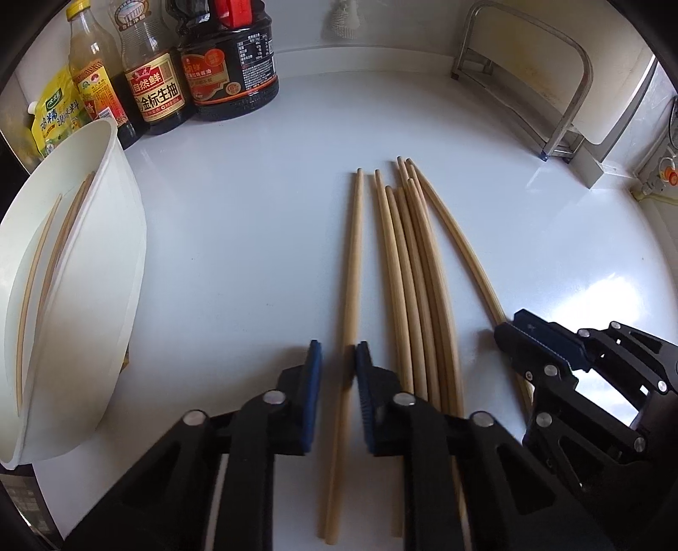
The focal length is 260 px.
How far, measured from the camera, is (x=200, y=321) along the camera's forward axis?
13.3cm

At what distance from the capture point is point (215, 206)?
16.6 cm

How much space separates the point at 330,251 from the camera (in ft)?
0.50

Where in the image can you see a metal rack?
(568,98)

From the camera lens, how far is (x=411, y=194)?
168 millimetres

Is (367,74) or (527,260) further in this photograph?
(367,74)

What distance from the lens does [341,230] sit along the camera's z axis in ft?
0.52

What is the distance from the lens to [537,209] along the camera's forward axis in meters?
0.18

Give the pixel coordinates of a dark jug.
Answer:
(231, 63)

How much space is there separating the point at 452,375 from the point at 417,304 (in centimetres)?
4.4

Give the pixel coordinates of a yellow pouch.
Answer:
[55, 114]

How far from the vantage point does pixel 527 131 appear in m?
0.22

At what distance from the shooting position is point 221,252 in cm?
15.1

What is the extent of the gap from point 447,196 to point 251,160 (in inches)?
6.19

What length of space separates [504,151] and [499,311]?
0.19 m

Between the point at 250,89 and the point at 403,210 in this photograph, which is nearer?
the point at 403,210

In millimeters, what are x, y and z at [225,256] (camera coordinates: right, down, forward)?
(-70, -17, 150)

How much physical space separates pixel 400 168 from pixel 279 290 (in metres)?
0.13

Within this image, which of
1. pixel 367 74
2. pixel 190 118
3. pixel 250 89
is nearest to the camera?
pixel 250 89

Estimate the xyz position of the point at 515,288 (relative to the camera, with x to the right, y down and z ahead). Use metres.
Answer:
(0.120, 0.003, 0.146)
